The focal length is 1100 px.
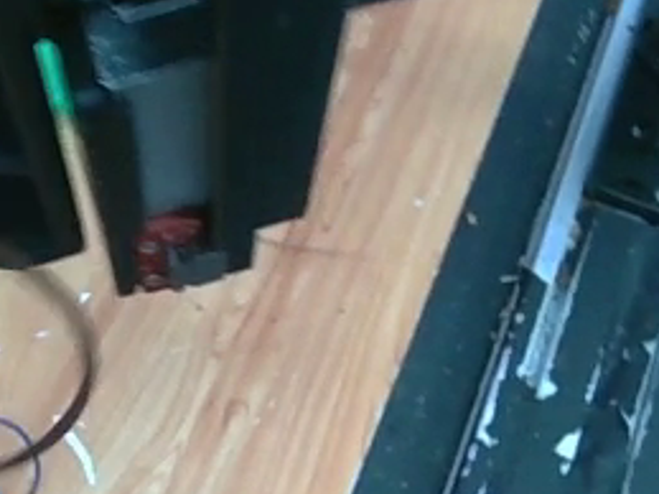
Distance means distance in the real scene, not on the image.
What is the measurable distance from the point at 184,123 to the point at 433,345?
16.41 inches

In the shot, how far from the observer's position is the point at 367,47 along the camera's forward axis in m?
0.591

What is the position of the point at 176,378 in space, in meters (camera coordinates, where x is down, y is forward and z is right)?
(0.055, 0.468, -0.065)

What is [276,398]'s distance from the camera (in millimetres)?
474

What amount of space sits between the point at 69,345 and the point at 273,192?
36.8cm

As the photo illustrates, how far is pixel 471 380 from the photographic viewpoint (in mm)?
506

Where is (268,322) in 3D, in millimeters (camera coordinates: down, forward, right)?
(33, 492, -28)

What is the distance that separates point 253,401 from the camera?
1.543 ft

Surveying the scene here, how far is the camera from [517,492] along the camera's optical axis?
477 millimetres

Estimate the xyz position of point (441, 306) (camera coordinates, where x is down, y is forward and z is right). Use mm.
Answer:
(28, 523, 47)

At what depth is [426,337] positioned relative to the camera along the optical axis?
51.3cm

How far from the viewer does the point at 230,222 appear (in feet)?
0.387

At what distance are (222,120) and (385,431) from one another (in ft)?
1.294

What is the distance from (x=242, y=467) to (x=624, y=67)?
0.291 meters

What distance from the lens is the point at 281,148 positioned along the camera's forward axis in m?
0.107

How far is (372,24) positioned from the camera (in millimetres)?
600

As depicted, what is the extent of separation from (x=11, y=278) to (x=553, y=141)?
27.5cm
